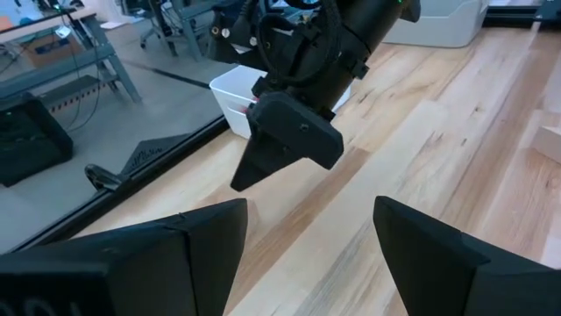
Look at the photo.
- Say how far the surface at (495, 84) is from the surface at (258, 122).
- 440 millimeters
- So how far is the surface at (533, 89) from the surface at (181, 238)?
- 523 millimeters
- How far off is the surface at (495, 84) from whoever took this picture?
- 427 millimeters
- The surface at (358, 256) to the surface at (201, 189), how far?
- 213 millimeters
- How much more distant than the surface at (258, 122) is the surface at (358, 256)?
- 100 millimeters
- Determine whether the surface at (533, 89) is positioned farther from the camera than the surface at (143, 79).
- no
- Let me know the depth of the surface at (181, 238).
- 61 millimeters
